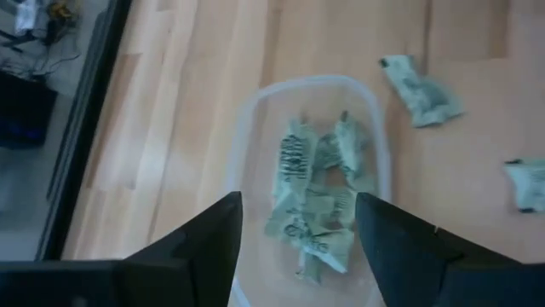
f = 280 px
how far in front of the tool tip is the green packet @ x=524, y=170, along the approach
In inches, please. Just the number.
1.5
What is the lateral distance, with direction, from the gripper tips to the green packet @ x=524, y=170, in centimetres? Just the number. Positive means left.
-12.3
